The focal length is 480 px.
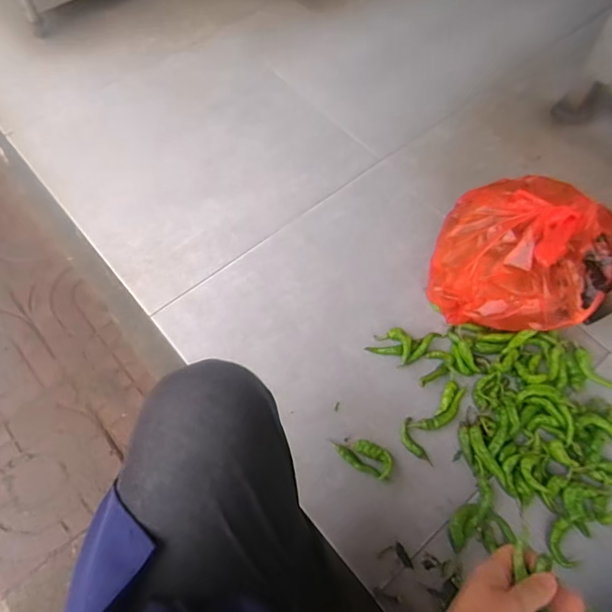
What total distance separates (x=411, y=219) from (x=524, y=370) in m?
0.360

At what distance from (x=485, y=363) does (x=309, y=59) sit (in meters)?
0.816

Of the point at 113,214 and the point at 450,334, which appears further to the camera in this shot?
the point at 113,214

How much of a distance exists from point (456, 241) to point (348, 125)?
40.0cm

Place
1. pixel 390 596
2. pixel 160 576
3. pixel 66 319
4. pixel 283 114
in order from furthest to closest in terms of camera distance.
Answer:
pixel 283 114 → pixel 66 319 → pixel 390 596 → pixel 160 576

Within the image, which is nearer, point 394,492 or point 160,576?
point 160,576

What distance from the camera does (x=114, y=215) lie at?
94.8 cm

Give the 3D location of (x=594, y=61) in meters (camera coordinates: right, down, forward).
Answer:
(0.563, -0.475, 0.941)

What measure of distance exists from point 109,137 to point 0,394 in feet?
1.897

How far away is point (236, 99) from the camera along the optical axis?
1.130 meters

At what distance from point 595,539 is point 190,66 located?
1.236 meters

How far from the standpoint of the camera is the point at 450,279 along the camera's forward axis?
840mm

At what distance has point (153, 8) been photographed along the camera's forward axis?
1.224 meters

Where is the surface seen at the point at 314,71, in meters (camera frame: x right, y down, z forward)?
(0.020, -0.546, 1.139)

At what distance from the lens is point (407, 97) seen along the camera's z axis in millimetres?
1082

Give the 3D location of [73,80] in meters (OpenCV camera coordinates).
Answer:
(-0.535, -0.519, 1.132)

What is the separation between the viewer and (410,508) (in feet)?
2.324

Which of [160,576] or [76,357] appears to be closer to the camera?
[160,576]

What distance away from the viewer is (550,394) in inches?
28.86

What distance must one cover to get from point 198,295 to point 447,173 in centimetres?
54.5

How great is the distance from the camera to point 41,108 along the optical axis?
3.565 feet

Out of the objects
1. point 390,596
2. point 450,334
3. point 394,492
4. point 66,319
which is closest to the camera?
point 390,596

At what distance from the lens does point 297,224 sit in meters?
0.966
